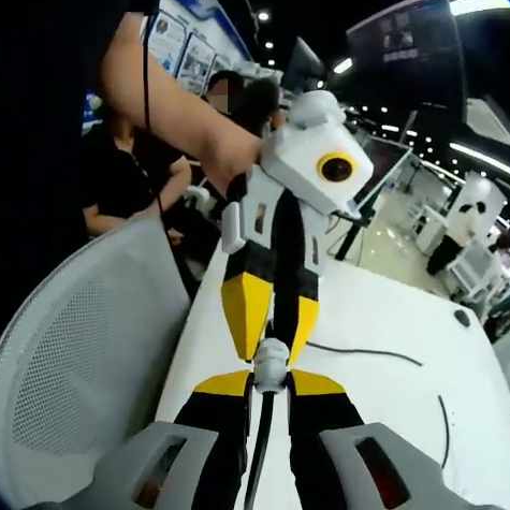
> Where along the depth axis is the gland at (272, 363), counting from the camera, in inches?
Close to 4.5 in.
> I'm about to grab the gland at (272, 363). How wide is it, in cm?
Somewhere near 1.8 cm.
